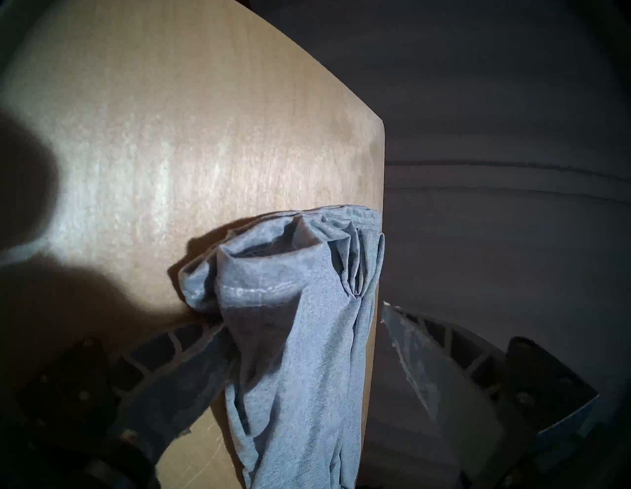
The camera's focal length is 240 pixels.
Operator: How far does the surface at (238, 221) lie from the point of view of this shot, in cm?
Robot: 11 centimeters
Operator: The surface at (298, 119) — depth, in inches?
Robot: 6 inches
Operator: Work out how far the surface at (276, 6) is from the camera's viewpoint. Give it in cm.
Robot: 87 centimeters
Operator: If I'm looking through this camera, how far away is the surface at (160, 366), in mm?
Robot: 62 millimeters
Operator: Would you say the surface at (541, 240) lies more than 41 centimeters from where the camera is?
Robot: yep
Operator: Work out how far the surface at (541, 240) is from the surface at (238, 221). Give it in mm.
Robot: 914 millimeters
